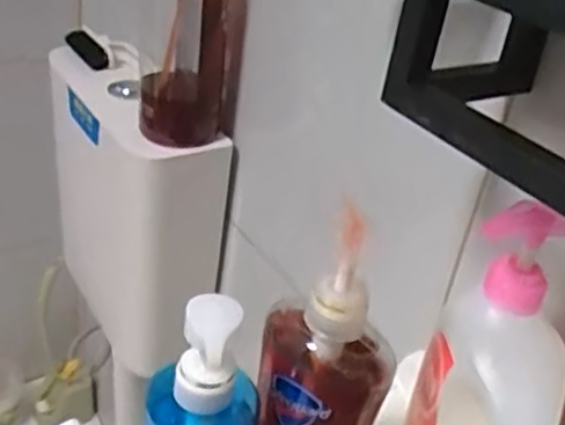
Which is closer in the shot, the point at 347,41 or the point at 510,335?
the point at 510,335

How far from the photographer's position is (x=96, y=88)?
0.98 m

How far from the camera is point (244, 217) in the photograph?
910 millimetres

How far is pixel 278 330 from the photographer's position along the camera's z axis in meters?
0.46

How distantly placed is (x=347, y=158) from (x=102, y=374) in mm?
888

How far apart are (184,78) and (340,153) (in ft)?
0.67

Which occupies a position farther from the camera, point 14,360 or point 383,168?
point 14,360

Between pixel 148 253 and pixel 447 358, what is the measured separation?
2.111 feet

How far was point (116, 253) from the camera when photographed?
107.6 cm

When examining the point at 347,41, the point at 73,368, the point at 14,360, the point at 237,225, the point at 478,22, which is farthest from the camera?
the point at 14,360

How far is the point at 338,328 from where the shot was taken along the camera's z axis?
0.43 meters

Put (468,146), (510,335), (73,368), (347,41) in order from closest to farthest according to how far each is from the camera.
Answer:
(468,146) → (510,335) → (347,41) → (73,368)

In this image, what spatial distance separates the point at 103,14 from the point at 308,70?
0.33 m

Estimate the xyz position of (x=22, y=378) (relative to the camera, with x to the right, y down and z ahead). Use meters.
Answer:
(-0.564, 0.357, 1.572)

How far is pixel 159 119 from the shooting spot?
32.41 inches

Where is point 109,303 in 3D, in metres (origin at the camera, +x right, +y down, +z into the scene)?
(-0.271, 0.142, 1.135)

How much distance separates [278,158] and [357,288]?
1.472 feet

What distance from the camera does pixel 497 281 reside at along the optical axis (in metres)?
0.47

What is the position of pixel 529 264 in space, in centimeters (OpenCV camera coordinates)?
(15.0, 3.1, 46.3)

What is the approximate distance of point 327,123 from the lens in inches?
33.49

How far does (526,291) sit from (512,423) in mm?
79

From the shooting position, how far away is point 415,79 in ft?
1.45

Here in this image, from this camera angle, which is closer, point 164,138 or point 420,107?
point 420,107
